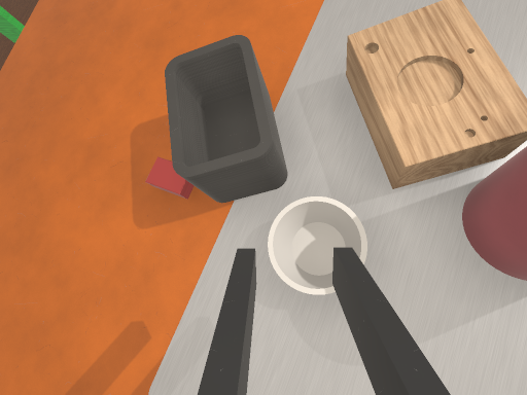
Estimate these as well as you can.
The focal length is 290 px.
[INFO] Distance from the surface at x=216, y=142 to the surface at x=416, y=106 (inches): 6.9 inches
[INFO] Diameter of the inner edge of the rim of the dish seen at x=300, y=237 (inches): 2.5 inches
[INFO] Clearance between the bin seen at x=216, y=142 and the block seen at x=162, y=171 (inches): 0.3 inches
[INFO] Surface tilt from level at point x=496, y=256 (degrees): 90 deg
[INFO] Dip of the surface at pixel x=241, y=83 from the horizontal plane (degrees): 90 deg
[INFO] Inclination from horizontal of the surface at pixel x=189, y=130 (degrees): 90 deg
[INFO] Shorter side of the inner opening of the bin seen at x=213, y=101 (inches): 2.4 inches
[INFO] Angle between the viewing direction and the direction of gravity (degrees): 22 deg
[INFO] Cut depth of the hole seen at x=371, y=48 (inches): 0.2 inches
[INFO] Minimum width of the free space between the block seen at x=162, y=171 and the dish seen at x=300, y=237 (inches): 3.9 inches
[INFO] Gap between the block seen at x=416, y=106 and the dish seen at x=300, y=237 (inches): 1.7 inches
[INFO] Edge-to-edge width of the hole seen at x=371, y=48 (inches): 0.4 inches
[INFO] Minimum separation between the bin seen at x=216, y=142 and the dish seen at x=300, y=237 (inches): 1.1 inches
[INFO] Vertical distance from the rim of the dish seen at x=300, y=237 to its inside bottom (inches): 1.1 inches
